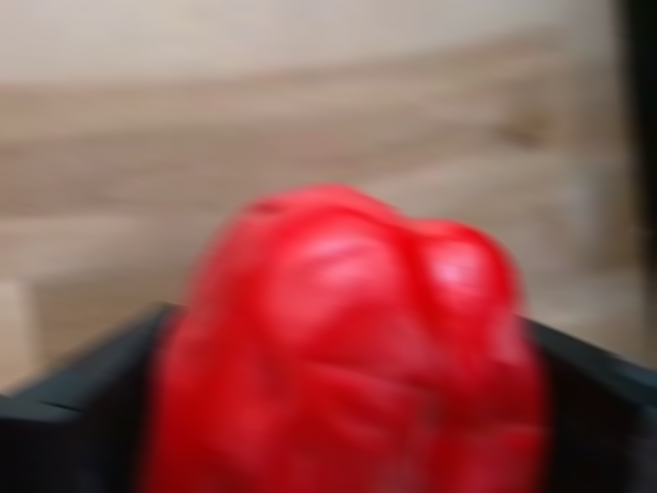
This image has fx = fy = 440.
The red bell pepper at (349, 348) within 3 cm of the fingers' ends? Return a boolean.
false

